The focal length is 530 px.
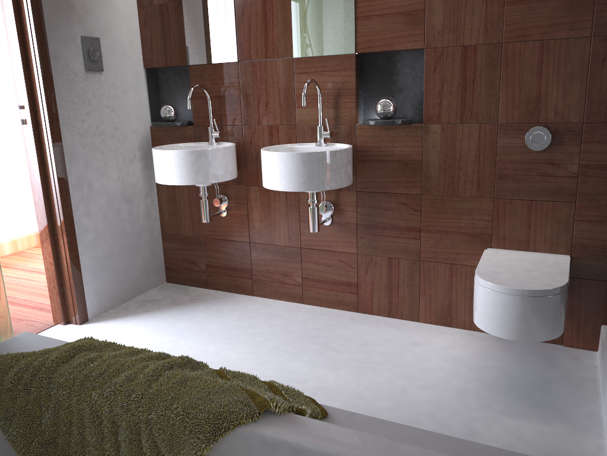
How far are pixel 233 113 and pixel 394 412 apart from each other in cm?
169

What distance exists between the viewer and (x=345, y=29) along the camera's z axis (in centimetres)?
238

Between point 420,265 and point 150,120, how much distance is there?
1.72m

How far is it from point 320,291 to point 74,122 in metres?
1.49

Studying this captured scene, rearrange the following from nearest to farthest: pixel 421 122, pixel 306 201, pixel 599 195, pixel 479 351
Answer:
1. pixel 599 195
2. pixel 479 351
3. pixel 421 122
4. pixel 306 201

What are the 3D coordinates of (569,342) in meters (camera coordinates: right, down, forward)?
(1.15, 0.49, 2.27)

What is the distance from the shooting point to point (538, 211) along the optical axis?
2.20 metres

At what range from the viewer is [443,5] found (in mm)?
2183

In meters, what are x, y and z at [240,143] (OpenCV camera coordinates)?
(-0.33, -0.45, 2.78)

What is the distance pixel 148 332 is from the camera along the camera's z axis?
258cm

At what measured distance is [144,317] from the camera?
2745mm

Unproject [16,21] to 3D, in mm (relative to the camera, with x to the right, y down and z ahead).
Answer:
(-1272, -917, 2334)

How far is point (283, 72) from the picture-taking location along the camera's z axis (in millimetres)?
2575

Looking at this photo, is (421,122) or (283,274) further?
(283,274)

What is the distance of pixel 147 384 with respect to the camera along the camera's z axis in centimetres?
113

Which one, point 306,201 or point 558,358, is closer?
point 558,358

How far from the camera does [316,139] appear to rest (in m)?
2.58

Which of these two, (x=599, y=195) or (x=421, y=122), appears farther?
(x=421, y=122)

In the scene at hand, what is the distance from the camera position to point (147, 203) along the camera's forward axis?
306 centimetres

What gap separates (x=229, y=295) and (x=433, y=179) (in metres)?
1.34

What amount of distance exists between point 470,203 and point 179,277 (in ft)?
5.84

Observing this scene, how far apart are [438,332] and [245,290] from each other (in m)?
1.11

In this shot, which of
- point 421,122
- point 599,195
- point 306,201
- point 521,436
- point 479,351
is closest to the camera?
point 521,436
